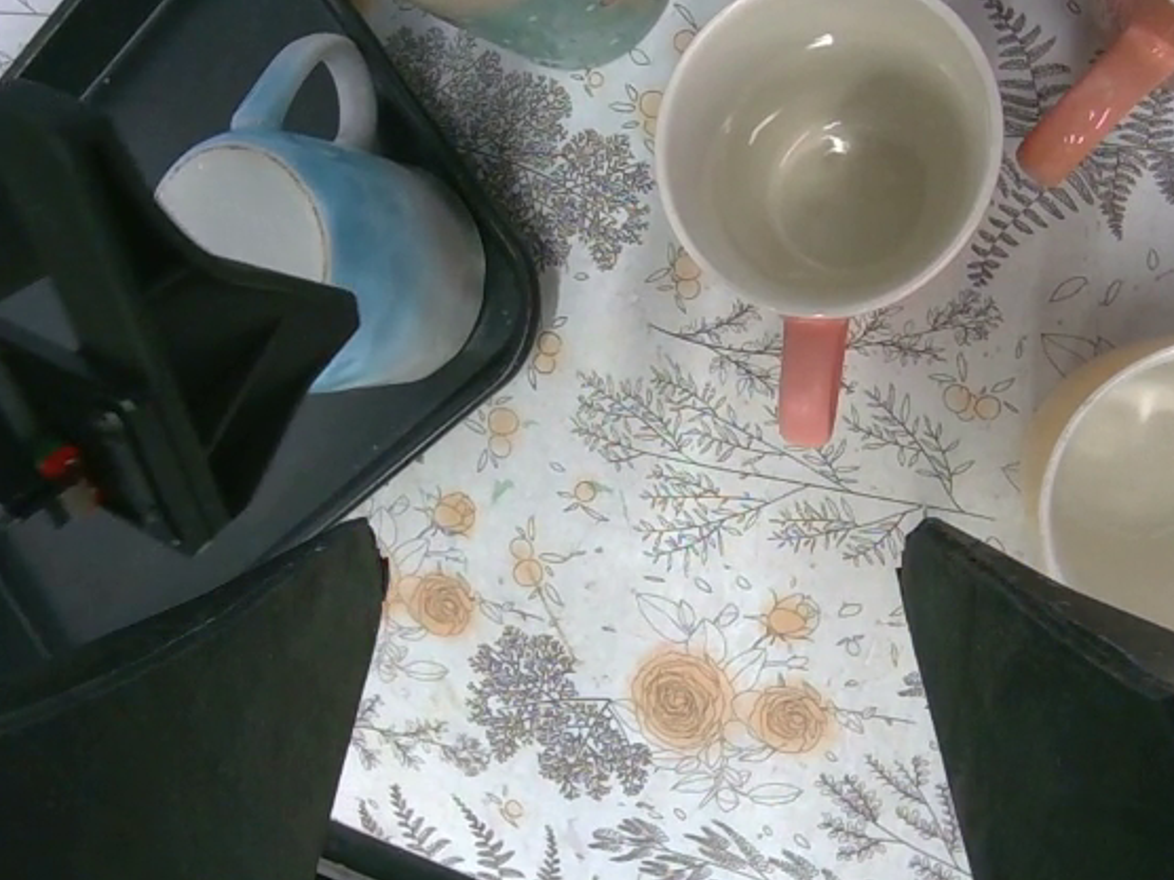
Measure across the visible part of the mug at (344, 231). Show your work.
Actual span ≈ 10.7 cm
Edges: (241, 105), (448, 358)
Span in pixels = sqrt((448 - 241)^2 + (358 - 105)^2) = 327 px
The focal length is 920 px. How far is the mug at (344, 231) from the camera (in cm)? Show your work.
Depth = focal length * actual span / span in pixels = 920 * 10.7 / 327 = 30.1 cm
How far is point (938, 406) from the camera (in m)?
0.31
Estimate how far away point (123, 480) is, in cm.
19.3
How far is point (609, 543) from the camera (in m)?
0.35
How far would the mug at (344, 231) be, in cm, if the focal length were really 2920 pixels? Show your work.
Depth = focal length * actual span / span in pixels = 2920 * 10.7 / 327 = 95.5 cm
